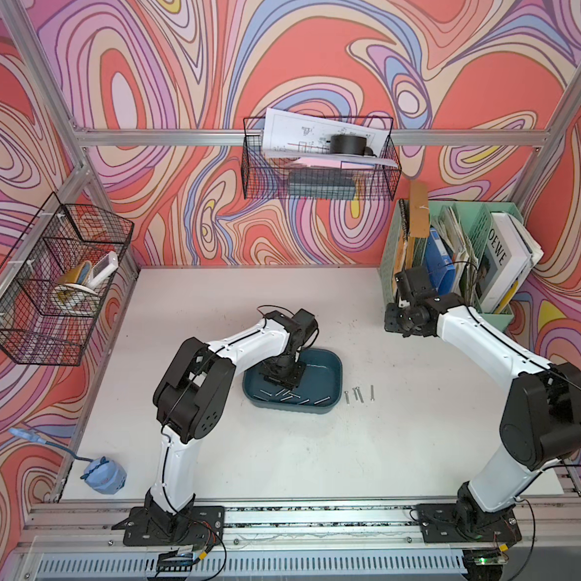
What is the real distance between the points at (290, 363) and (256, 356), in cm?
19.8
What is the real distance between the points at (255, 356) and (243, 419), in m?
0.363
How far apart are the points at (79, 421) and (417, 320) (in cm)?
87.9
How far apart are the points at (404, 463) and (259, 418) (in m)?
0.358
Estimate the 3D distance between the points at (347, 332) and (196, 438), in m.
0.616
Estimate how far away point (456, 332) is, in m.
0.605
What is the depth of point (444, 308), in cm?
63.1
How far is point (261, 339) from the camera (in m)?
0.631
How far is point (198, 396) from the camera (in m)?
0.523
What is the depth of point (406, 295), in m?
0.740
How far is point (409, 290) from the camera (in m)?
0.734
